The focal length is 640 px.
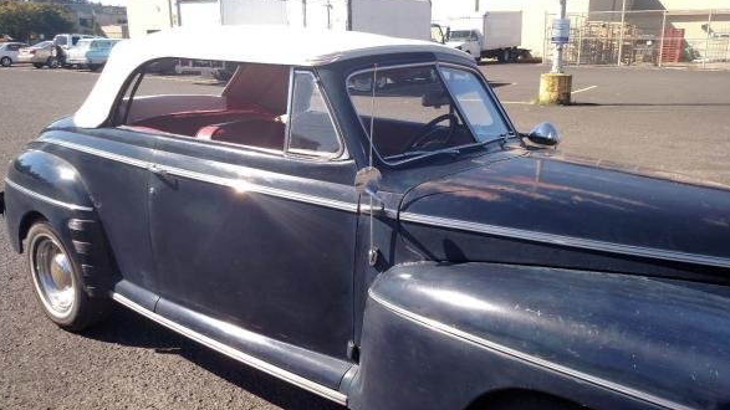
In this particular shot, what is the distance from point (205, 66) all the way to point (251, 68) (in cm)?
26

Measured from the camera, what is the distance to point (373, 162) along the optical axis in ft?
9.15

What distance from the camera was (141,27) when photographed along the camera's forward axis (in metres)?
35.8

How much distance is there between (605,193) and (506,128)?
3.81 feet

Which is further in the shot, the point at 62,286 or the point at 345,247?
the point at 62,286

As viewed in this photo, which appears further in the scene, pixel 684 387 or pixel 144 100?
pixel 144 100

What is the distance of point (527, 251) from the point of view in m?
2.36

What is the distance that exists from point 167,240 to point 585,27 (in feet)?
114

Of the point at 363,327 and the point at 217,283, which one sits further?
the point at 217,283

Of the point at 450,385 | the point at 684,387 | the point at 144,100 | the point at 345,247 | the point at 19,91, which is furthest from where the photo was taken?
the point at 19,91

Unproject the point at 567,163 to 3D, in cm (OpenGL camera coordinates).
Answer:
(99, 20, -314)

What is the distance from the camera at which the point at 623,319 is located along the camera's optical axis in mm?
1964

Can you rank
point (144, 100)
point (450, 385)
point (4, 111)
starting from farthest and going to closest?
point (4, 111) → point (144, 100) → point (450, 385)

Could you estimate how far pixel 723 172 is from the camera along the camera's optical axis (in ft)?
25.6

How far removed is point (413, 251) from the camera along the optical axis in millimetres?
2536

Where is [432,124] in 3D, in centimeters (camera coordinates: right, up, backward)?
(35, 41, -332)

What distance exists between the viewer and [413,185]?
269 centimetres

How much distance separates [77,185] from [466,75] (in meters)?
2.30

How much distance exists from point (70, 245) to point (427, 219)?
2.27 meters

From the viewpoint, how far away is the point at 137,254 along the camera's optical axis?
11.5 ft

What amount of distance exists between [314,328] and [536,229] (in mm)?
1051

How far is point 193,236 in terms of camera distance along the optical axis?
3.16 m

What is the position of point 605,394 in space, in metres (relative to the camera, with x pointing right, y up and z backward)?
(0.69, -0.55, -1.85)
